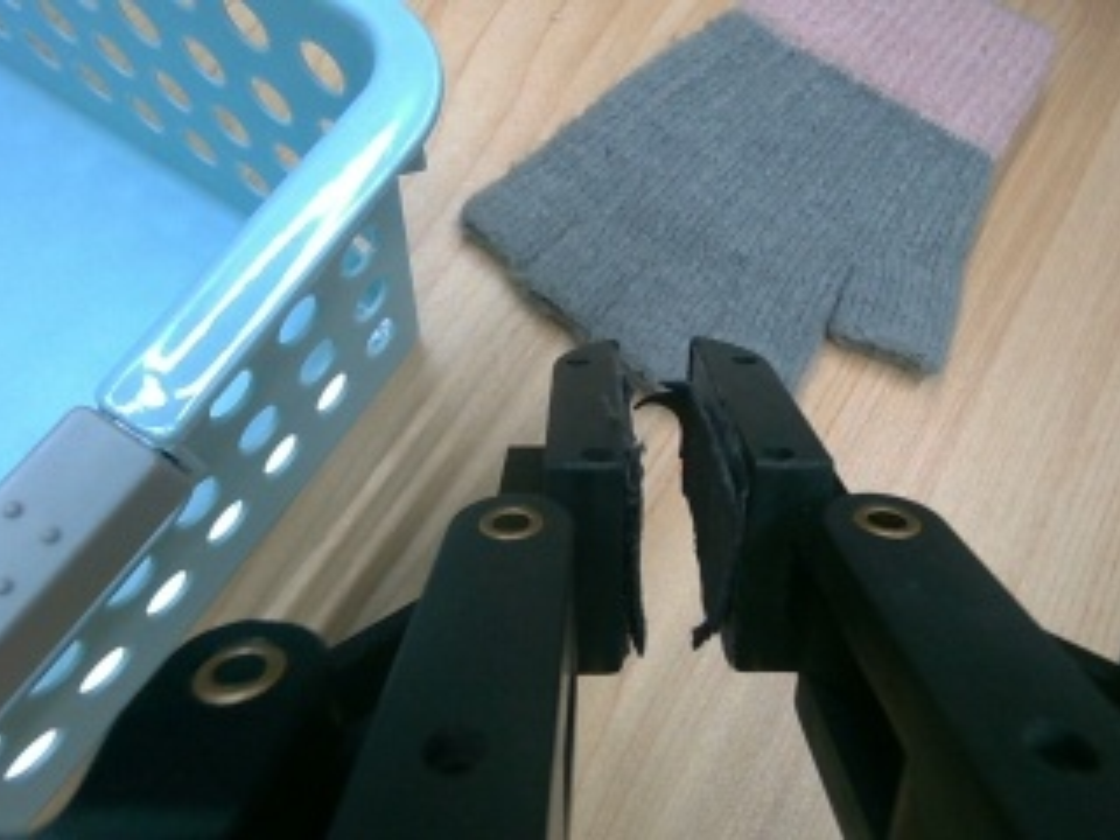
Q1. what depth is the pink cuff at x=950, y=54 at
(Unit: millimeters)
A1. 204 millimeters

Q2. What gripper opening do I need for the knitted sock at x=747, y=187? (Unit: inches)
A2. 4.2 inches

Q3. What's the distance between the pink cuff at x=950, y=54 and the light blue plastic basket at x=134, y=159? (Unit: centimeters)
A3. 21.2 centimeters

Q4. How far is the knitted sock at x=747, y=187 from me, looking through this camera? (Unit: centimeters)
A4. 18.9 centimeters

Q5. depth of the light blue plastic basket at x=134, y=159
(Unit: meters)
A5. 0.183 meters

